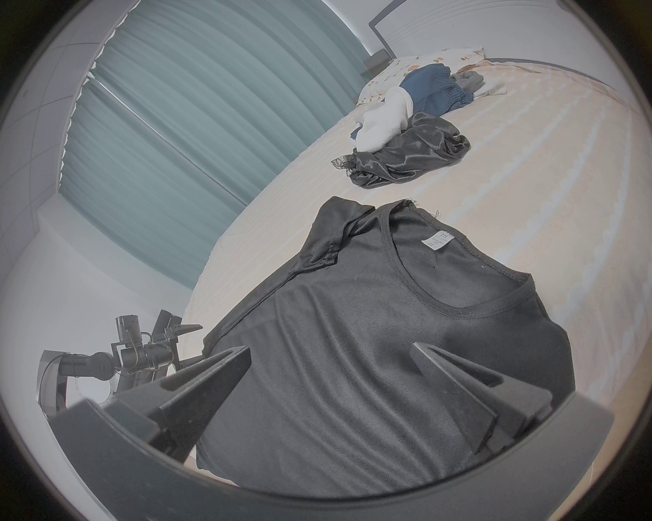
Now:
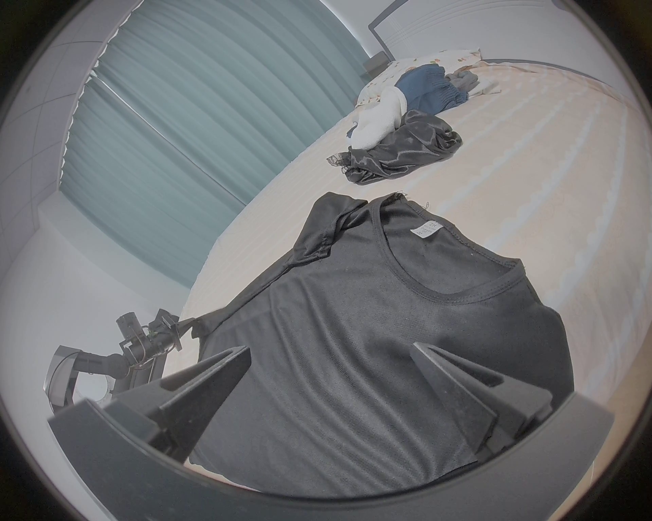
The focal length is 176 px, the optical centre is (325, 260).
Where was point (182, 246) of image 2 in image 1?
[184, 247]
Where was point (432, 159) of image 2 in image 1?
[440, 164]
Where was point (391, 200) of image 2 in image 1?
[399, 207]
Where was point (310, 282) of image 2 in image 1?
[317, 290]
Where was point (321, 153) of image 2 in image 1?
[323, 153]
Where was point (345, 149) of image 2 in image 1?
[350, 151]
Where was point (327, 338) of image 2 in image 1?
[337, 349]
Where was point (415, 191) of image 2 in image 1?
[423, 197]
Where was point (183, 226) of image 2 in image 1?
[184, 227]
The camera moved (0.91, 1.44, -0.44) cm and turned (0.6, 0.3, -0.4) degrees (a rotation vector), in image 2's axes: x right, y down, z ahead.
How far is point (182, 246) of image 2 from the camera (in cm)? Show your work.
In image 1: (184, 247)
Lens distortion: too large to triangulate
Depth by eye ≈ 173.2 cm
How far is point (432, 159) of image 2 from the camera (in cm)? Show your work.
In image 1: (440, 164)
Lens distortion: too large to triangulate
Depth by eye ≈ 23.2 cm
